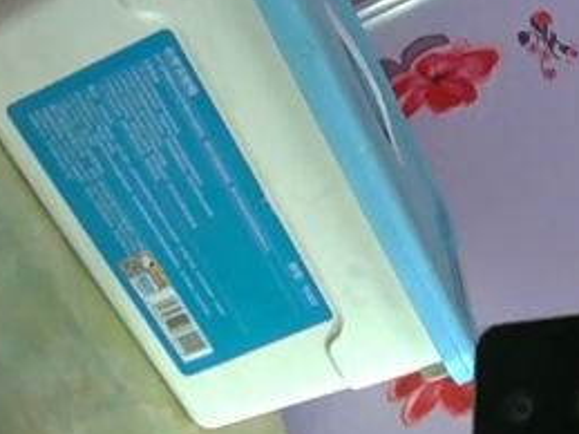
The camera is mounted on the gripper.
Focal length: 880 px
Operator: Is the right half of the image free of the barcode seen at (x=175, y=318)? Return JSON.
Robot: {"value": "yes"}
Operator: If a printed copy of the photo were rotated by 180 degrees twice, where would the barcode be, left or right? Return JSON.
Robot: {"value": "left"}
